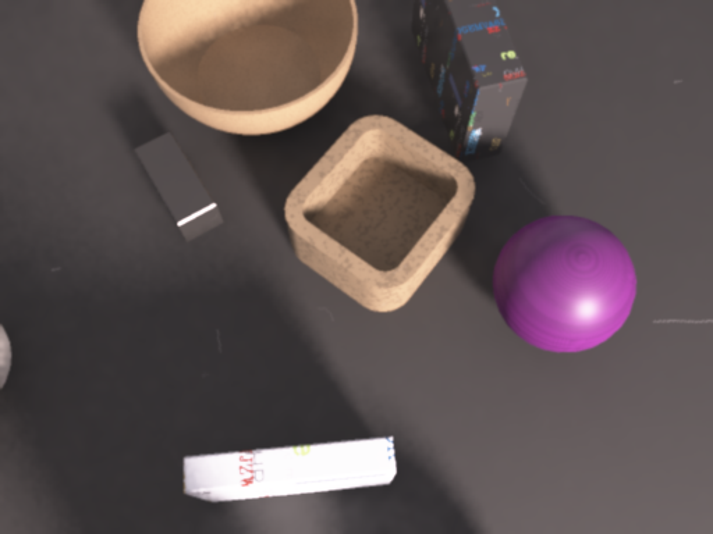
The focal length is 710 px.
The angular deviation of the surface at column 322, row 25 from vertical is 34 deg.
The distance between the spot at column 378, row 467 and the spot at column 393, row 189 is 6.0 inches.
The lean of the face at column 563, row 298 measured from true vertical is 54 deg.
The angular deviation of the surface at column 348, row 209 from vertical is 90 deg.
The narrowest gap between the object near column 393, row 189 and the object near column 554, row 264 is 1.0 inches.
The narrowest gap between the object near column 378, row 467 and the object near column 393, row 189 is 2.7 inches.
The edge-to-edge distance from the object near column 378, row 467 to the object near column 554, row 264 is 3.0 inches.
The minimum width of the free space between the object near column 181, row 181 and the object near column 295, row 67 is 0.5 inches.
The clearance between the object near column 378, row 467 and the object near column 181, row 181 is 4.6 inches.
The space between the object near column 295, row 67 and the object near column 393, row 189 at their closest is 0.8 inches.
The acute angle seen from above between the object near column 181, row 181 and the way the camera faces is 33 deg.
